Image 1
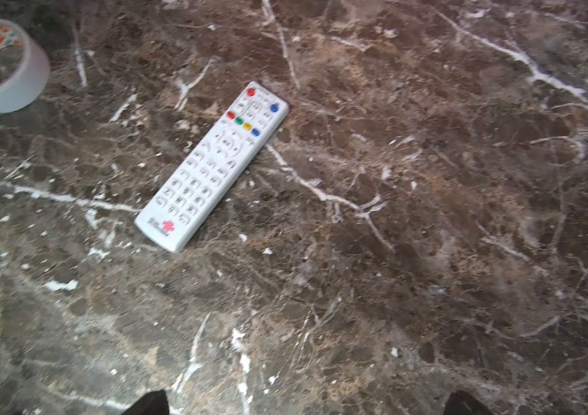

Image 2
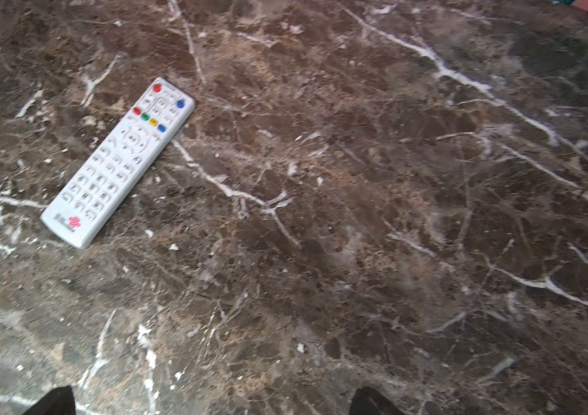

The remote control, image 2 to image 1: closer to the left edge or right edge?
Right edge.
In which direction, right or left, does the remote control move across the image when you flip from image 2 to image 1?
Right.
